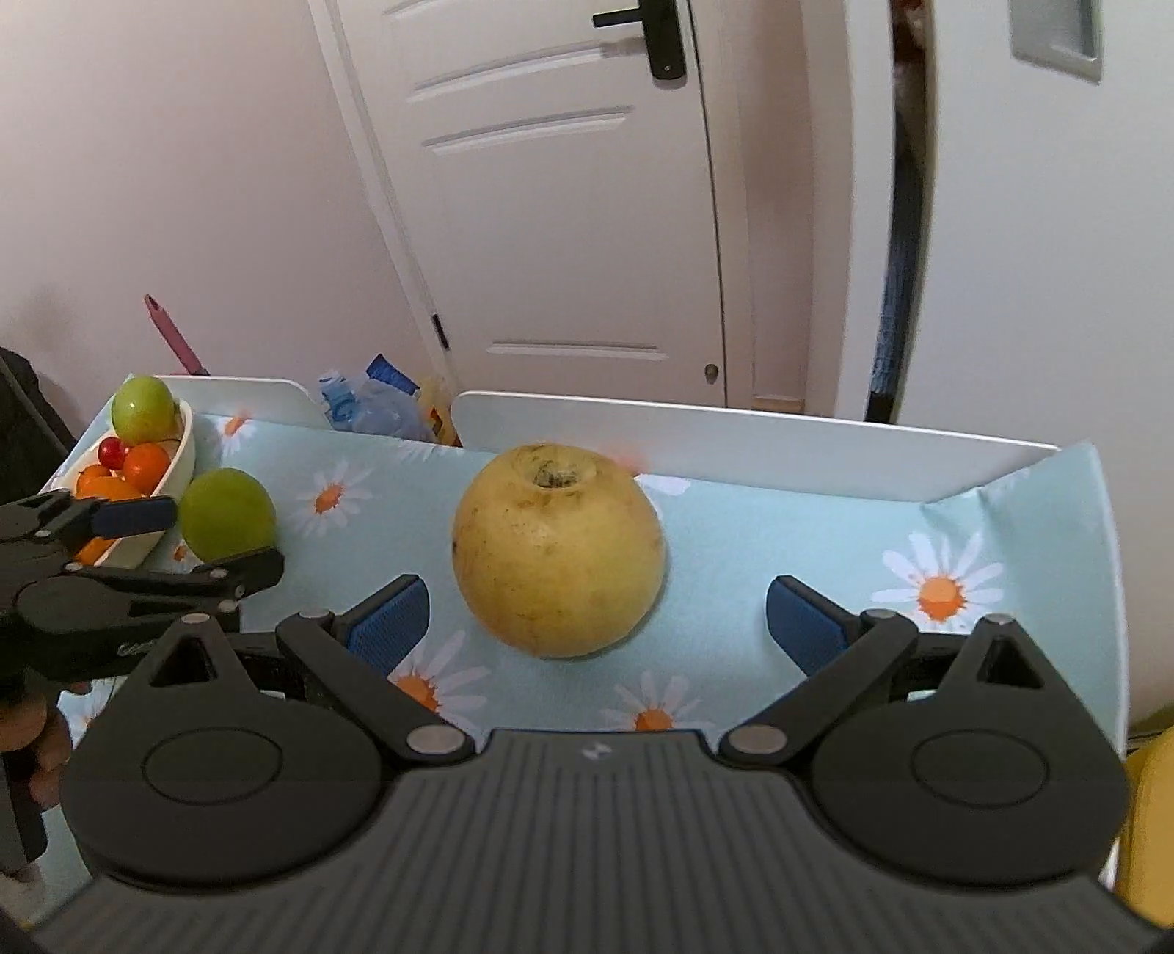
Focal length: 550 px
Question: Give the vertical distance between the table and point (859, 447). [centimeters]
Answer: Measured up from the table, point (859, 447) is at 2.6 cm.

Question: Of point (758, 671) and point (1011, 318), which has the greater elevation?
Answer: Of point (758, 671) and point (1011, 318), point (1011, 318) is higher.

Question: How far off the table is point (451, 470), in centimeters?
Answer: Measured up from the table, point (451, 470) is at 0.0 cm.

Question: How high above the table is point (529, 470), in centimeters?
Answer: Point (529, 470) is 5.8 cm above the table.

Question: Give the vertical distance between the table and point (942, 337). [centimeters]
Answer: Point (942, 337) is 3.0 cm above the table.

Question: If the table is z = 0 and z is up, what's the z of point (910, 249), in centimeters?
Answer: Measured up from the table, point (910, 249) is at 6.8 cm.

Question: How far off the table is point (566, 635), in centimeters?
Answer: Point (566, 635) is 2.9 cm above the table.

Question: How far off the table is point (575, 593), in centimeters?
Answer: Relative to the table, the height of point (575, 593) is 4.3 cm.

